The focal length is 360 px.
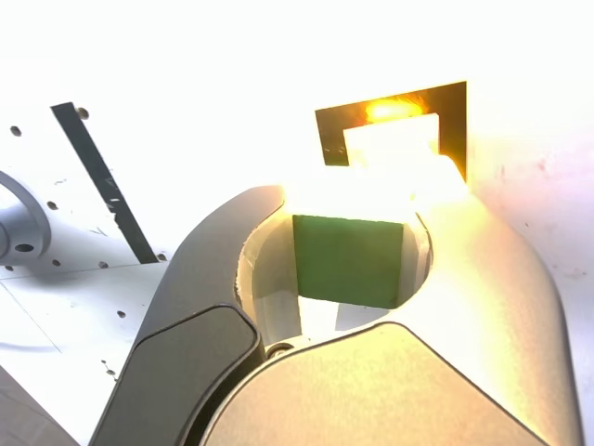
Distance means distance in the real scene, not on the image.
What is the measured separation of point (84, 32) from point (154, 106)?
6.1cm

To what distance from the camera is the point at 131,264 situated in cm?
34.4

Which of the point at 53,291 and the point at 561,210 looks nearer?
the point at 561,210

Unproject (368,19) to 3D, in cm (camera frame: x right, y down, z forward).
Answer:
(4.4, -12.0, 21.3)

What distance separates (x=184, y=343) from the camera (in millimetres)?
69

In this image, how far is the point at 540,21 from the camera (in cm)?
20.2

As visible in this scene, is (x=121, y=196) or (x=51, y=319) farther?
(x=51, y=319)

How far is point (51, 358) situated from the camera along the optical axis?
0.45 m

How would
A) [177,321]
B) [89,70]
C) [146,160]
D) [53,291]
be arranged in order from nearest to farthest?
[177,321] < [89,70] < [146,160] < [53,291]

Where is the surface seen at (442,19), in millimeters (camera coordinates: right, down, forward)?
(85, -118, 207)

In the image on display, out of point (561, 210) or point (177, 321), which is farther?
point (561, 210)

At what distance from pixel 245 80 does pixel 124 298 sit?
0.851 ft

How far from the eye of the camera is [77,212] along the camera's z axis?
318 mm

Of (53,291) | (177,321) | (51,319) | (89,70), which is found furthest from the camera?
(51,319)

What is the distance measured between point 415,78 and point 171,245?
23.9 centimetres

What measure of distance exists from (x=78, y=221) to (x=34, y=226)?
0.119ft

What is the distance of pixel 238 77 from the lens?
24.0cm

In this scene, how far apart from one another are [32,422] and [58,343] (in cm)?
221.4

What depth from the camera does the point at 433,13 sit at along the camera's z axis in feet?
0.68

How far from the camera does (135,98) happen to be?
25.5 cm

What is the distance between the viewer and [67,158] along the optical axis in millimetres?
290

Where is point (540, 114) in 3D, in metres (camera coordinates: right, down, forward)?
(0.156, -0.069, 0.228)

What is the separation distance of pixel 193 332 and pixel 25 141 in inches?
11.92
